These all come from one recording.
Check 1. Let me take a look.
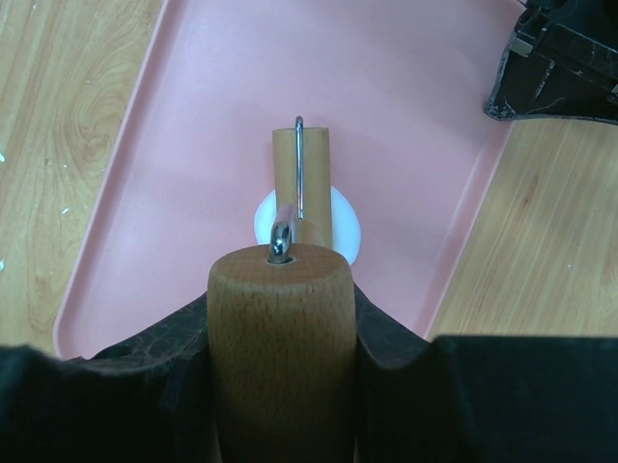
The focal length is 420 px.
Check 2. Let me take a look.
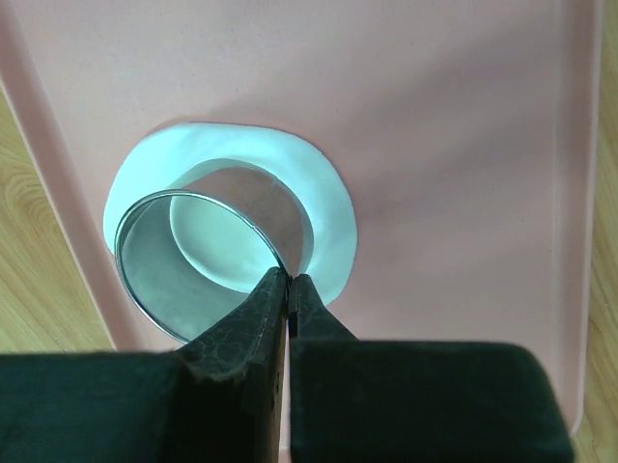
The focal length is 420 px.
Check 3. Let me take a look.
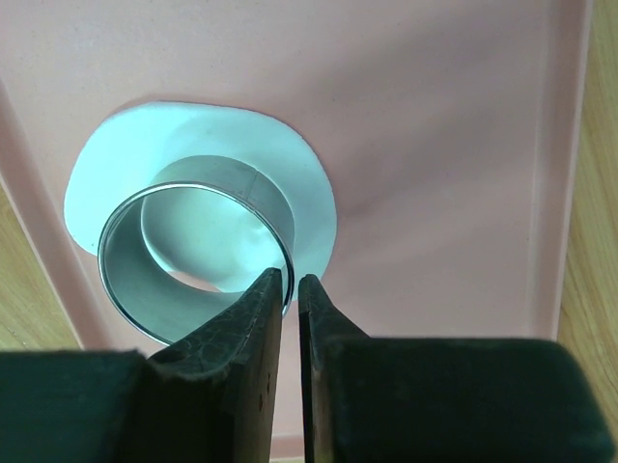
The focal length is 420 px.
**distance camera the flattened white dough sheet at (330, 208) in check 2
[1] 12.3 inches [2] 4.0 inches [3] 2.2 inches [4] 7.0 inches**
4

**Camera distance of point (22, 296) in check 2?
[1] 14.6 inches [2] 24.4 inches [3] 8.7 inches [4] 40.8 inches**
3

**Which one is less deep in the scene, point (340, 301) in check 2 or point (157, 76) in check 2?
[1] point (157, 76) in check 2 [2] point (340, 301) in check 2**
1

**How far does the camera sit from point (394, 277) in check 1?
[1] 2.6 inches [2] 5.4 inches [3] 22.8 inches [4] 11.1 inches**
4

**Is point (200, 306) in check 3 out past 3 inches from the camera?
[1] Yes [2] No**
1

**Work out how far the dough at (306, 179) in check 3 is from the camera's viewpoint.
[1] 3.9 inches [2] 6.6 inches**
2

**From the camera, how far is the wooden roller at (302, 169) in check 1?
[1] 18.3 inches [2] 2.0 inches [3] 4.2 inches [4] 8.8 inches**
4

